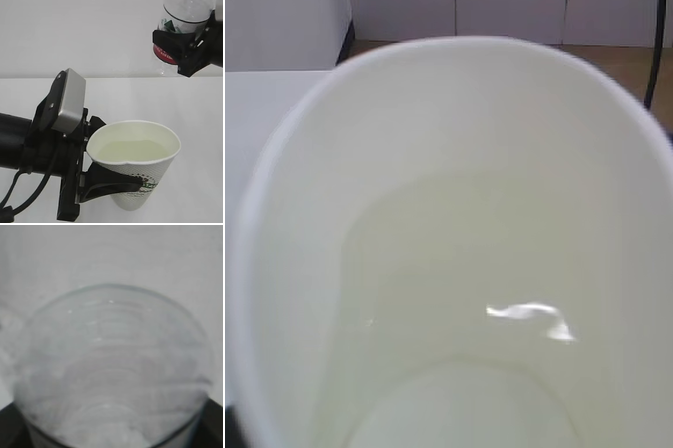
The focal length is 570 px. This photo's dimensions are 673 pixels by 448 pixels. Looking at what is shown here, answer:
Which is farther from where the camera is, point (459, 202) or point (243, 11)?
point (243, 11)

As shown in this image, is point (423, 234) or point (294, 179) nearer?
point (294, 179)

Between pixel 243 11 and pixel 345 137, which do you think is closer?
pixel 345 137

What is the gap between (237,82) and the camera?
0.57 m

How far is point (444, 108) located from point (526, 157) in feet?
0.07

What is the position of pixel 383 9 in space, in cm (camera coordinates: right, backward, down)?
(-26.2, -227.6, -85.5)

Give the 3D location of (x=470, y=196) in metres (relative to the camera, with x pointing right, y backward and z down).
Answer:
(0.005, -0.138, -0.007)

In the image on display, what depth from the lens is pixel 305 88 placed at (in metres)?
0.55

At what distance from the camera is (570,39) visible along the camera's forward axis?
2322 millimetres

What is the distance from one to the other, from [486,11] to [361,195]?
7.498 feet

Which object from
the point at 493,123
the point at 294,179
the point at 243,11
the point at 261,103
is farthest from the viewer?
the point at 243,11

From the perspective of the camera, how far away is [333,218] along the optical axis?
0.398 feet

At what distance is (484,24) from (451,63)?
230.7cm

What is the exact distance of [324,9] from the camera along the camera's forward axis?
73.60 inches

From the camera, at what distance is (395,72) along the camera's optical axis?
11.6cm

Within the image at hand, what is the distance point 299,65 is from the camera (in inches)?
64.63

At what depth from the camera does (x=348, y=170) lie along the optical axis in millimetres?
120

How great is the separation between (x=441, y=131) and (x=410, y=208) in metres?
0.02

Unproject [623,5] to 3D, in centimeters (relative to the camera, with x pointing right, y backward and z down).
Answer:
(68.1, -222.4, -85.4)

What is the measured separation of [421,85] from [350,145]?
0.064ft

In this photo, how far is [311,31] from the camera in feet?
5.72

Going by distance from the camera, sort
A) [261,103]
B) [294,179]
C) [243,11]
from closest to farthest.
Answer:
[294,179], [261,103], [243,11]

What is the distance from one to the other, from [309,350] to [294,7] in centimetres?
164.0
